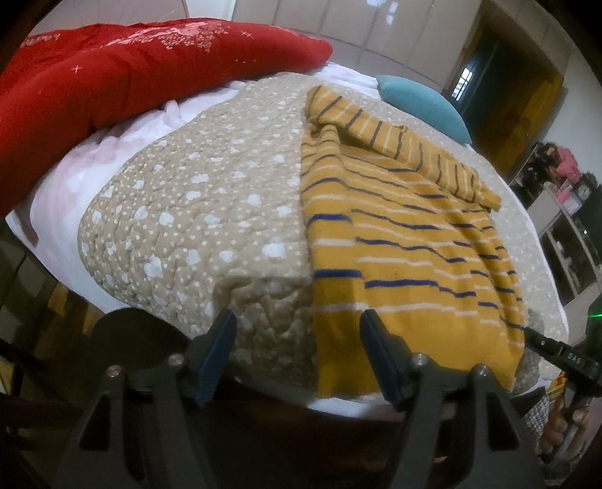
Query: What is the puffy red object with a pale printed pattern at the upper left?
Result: A quilt or blanket
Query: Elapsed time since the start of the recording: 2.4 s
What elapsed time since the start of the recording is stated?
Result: 2.4 s
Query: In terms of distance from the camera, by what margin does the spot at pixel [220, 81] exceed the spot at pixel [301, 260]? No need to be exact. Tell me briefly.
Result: 20cm farther.
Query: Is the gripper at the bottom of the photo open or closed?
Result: The gripper is open, with its two fingers spread apart.
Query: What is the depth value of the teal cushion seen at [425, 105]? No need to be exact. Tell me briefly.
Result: Depth: 65cm.
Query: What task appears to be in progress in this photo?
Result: Folding or spreading fabric
